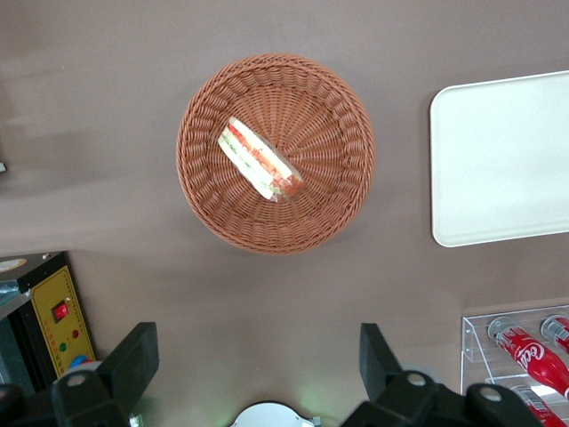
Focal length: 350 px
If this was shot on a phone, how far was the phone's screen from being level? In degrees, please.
15 degrees.

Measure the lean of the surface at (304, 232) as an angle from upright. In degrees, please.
35 degrees.

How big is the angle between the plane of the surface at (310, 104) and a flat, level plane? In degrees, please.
5 degrees.

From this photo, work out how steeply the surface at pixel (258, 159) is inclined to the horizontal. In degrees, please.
44 degrees.

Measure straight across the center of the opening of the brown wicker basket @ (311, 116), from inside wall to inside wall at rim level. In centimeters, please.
27.4 centimeters.

